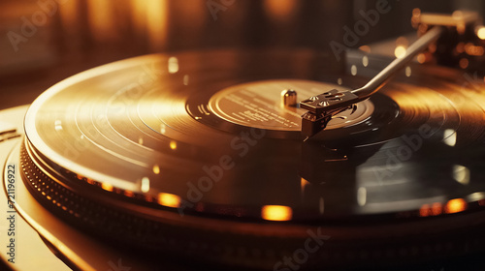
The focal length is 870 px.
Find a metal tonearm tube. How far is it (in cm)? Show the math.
Location: (355, 96)
Edge pixels: (302, 126), (443, 30)
Size in the image = sqrt((443 - 302)**2 + (126 - 30)**2) = 171 px
Actual size ~ 11.5 cm
Distance = focal length * actual size / size in the image = 870 * 11.5 / 171 = 58.5 cm
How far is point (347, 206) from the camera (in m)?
0.482
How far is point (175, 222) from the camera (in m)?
0.484
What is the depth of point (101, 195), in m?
0.511
